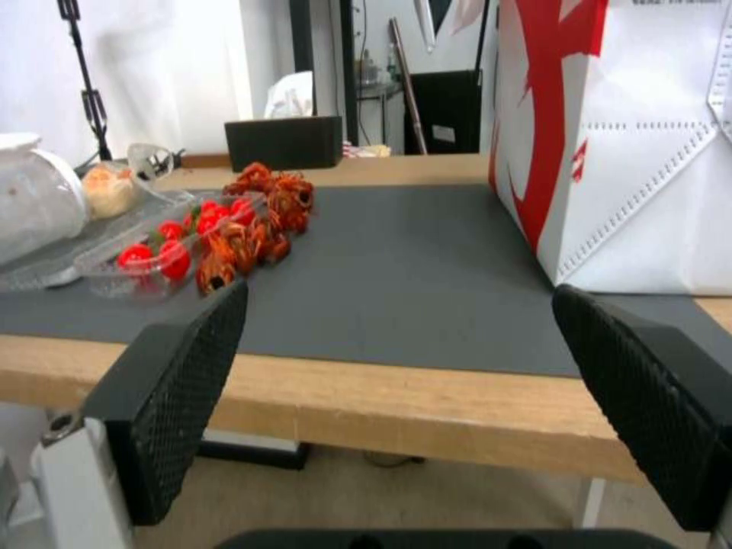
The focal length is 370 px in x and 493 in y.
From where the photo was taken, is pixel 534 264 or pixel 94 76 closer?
pixel 534 264

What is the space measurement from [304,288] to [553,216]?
0.218 m

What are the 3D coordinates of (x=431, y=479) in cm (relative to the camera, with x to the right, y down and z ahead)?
(20.1, 48.6, 116.2)

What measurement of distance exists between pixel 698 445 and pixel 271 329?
0.861 ft

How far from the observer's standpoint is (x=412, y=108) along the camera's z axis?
267.2cm

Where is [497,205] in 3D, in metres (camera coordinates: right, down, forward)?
(0.175, -0.070, 0.498)

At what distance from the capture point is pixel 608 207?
0.276 m

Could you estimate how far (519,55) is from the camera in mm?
346

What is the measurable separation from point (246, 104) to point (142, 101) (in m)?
0.281

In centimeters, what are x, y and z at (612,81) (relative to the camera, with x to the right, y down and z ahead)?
(16.9, -10.0, 25.3)

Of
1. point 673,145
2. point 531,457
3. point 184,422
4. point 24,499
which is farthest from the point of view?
point 673,145

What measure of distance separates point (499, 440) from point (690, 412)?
0.140 meters

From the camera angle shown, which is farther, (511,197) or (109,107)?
(109,107)

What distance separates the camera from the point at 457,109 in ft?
8.681

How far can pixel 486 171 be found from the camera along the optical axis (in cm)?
65.9

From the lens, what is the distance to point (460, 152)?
273.7 cm

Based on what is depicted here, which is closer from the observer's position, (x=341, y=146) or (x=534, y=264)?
(x=534, y=264)

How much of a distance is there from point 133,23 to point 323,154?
1.731 feet

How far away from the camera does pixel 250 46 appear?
33.49 inches

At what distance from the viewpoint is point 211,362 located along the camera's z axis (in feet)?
0.325

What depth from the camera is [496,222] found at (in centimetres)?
44.5

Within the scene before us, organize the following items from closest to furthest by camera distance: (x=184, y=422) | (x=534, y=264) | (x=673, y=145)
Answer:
(x=184, y=422), (x=673, y=145), (x=534, y=264)

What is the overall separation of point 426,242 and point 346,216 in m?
0.134
